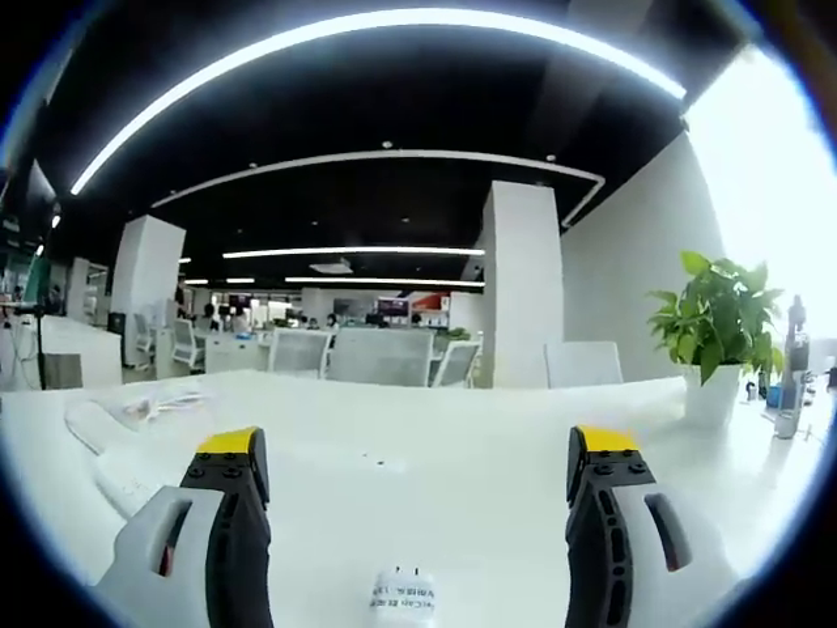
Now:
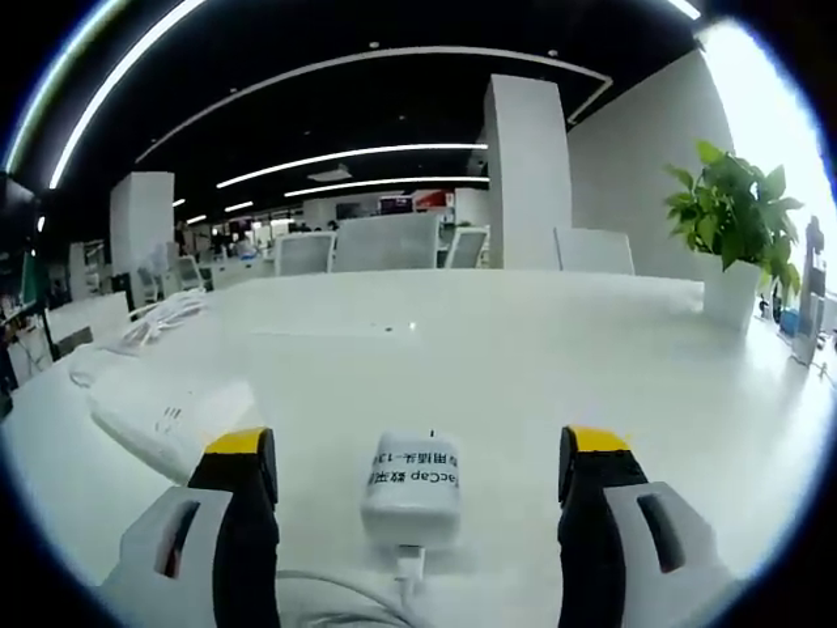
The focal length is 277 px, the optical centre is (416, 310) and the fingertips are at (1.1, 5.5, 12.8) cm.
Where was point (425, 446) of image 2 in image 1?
[411, 584]
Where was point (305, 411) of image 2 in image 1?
[303, 533]
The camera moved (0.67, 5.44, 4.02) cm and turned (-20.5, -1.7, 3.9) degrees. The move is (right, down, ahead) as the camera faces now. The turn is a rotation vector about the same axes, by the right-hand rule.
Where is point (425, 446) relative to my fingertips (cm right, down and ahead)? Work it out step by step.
In image 1: (411, 584)
Lens distortion: too large to triangulate
Estimated depth ≈ 10.7 cm
Right of the camera ≈ 0.3 cm
Down from the camera ≈ 5.8 cm
From the fingertips = (right, down, depth) − fingertips = (0.3, 5.8, 10.7) − (1.1, 5.5, 12.8) = (-0.8, 0.3, -2.1) cm
Would the fingertips close on that exact spot? yes
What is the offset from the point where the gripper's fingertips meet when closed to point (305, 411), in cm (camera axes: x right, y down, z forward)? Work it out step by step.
In image 1: (303, 533)
Lens distortion: too large to triangulate
Estimated depth ≈ 20.3 cm
Right of the camera ≈ -9.1 cm
Down from the camera ≈ 8.3 cm
From the fingertips = (right, down, depth) − fingertips = (-9.1, 8.3, 20.3) − (1.1, 5.5, 12.8) = (-10.2, 2.8, 7.5) cm
Would the fingertips close on that exact spot? no
